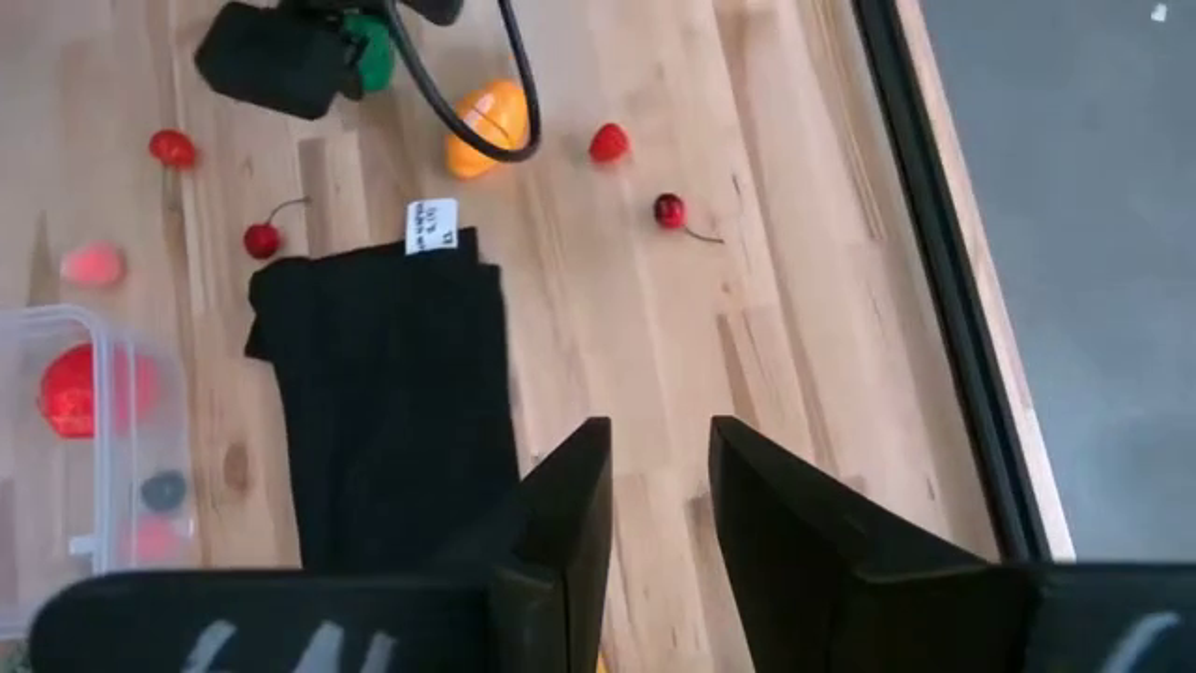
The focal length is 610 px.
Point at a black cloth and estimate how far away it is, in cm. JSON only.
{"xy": [380, 326], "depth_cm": 39.8}
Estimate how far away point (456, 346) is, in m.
0.397
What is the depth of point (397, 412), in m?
0.389
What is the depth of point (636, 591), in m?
0.378
